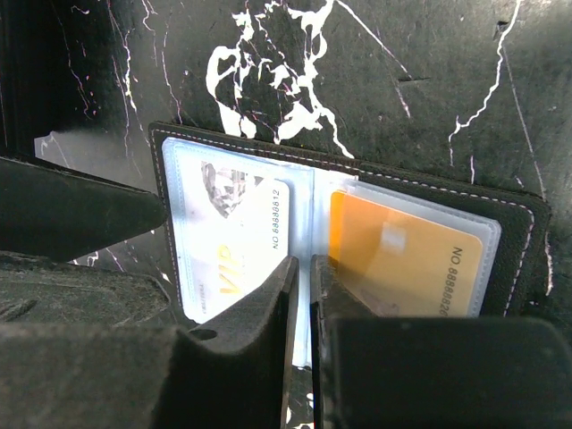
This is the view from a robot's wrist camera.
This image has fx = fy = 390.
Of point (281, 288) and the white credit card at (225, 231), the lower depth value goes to point (281, 288).
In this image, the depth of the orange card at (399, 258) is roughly 126 millimeters.
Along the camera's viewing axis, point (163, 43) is 164 millimeters out.
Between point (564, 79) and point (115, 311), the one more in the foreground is point (564, 79).
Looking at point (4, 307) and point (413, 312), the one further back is point (413, 312).
